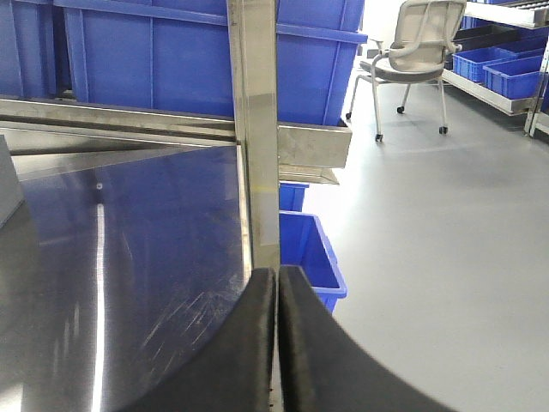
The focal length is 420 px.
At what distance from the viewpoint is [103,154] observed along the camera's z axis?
0.616 metres

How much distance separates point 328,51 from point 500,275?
1297 millimetres

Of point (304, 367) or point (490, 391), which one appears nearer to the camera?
point (304, 367)

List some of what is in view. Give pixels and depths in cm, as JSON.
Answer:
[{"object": "office chair", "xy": [412, 51], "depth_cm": 268.0}]

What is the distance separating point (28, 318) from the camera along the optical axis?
0.320 meters

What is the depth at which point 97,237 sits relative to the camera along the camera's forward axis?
421 millimetres

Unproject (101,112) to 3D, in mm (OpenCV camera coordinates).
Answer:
(-264, -121, 655)

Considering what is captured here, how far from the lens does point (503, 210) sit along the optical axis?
200.9cm

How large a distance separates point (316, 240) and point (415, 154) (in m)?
1.653

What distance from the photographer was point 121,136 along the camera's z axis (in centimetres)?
64.6

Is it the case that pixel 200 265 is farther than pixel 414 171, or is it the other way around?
pixel 414 171

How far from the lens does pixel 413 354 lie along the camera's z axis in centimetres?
129.3

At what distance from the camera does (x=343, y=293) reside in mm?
976

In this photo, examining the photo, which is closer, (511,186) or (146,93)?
(146,93)

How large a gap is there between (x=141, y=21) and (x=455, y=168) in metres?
2.157

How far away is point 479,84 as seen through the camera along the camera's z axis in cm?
308.9

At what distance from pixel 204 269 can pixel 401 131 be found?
2.771 meters

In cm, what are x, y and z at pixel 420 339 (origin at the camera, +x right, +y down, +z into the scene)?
(45.7, 46.2, 134.2)
